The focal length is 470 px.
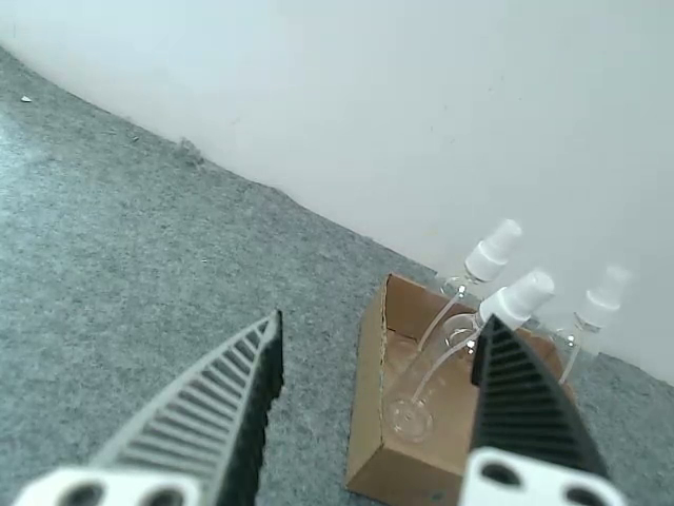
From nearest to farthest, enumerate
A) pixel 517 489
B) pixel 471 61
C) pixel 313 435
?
1. pixel 517 489
2. pixel 313 435
3. pixel 471 61

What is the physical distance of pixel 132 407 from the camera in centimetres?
27.0

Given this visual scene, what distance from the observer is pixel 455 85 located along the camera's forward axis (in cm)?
42.3

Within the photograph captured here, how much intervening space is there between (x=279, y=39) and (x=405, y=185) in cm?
18.0

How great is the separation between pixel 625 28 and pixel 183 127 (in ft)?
1.336

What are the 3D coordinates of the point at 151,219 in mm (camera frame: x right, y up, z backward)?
(-155, 30, -398)

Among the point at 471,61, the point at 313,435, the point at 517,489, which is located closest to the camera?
the point at 517,489

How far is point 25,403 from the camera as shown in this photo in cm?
24.9

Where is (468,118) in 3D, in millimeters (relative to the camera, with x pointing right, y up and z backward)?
(120, 125, -435)

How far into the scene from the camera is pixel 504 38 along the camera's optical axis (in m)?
0.397

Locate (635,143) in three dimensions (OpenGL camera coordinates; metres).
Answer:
(0.262, 0.098, -0.418)

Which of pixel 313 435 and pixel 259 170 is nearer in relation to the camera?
pixel 313 435

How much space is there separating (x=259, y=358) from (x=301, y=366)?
0.243 meters

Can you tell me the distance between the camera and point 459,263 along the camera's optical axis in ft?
1.676

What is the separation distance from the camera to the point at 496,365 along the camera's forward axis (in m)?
0.107

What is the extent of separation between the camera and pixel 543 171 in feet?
1.463

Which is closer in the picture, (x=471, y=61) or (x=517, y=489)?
(x=517, y=489)

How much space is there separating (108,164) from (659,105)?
0.481 m

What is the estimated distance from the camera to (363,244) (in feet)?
1.646

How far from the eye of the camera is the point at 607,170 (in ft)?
1.425

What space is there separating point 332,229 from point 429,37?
0.660 feet

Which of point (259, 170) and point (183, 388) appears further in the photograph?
point (259, 170)

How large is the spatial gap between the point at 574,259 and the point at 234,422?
1.562ft
